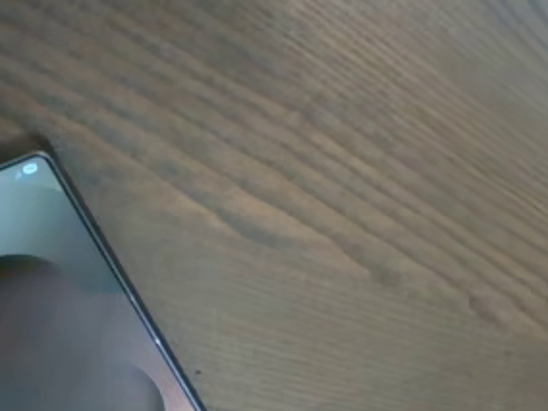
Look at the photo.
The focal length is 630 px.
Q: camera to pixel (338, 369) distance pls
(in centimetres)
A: 33.6
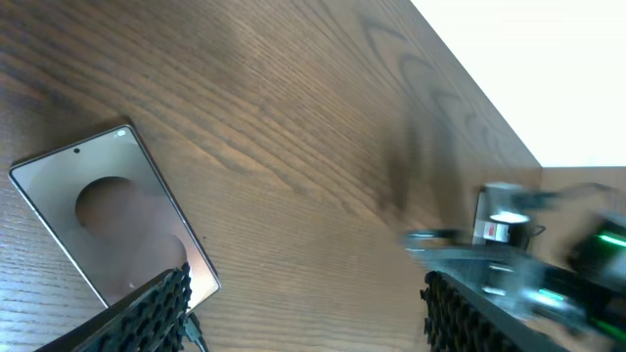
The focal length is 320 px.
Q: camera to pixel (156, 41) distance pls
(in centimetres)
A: 25.9
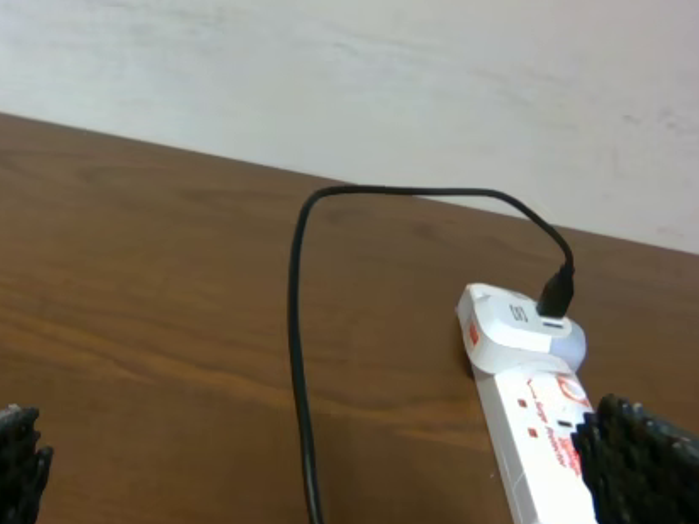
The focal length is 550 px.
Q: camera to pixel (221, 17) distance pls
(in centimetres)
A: 54.0
